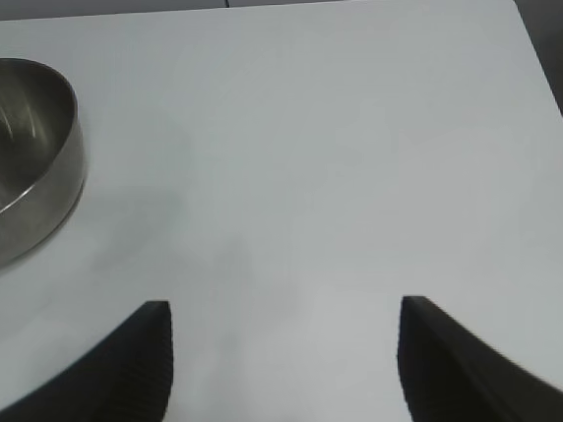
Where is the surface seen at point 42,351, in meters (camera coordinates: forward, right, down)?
(0.338, -0.159, 0.094)

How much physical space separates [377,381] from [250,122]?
26.8 cm

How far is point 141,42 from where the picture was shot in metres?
0.58

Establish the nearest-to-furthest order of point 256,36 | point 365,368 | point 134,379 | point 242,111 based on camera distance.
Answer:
point 134,379
point 365,368
point 242,111
point 256,36

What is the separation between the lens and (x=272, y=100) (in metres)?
0.50

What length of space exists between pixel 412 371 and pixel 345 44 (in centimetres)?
49.9

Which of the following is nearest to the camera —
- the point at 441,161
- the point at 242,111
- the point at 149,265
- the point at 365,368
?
the point at 365,368

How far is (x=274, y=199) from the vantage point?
16.31 inches

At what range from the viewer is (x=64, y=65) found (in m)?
0.56

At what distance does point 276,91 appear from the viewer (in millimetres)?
510

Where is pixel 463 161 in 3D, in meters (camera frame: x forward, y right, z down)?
(0.431, 0.154, -0.042)

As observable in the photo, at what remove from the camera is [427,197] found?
40.7cm

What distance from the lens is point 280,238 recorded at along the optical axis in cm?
38.8

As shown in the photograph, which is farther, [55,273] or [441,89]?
[441,89]

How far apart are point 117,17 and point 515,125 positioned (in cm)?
47.4

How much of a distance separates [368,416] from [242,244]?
152 mm

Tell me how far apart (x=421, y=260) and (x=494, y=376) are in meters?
0.29

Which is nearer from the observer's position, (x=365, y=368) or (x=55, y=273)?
(x=365, y=368)

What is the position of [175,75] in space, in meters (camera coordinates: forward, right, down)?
(0.537, -0.113, -0.145)

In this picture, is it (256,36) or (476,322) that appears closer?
(476,322)

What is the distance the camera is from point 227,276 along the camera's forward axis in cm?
36.8

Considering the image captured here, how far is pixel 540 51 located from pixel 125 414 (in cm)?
73.6

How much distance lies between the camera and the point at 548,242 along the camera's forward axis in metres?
0.37
